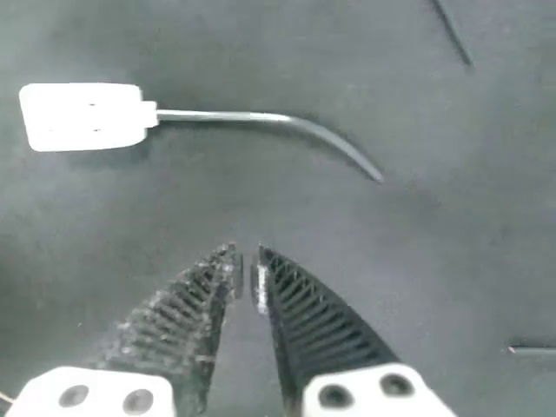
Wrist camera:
Question: Between the spot at pixel (285, 246) and the spot at pixel (53, 122), which is at greater depth?
Answer: The spot at pixel (285, 246).

Question: Estimate the camera's range to the spot at pixel (159, 254).
Answer: Roughly 22.7 cm.

Question: Range to the spot at pixel (185, 193)?
Answer: Roughly 21.7 cm.

Question: distance from camera to the spot at pixel (255, 18)?
Answer: Roughly 19.3 cm.

Question: Find the distance between the spot at pixel (185, 193) and the spot at pixel (430, 189).
Answer: Roughly 13.6 cm.

Question: how far away is the spot at pixel (430, 189) from the camera in this shot
Answer: Roughly 22.0 cm.

Question: What's the distance from my viewpoint to the spot at pixel (277, 20)?
Answer: Roughly 19.4 cm.

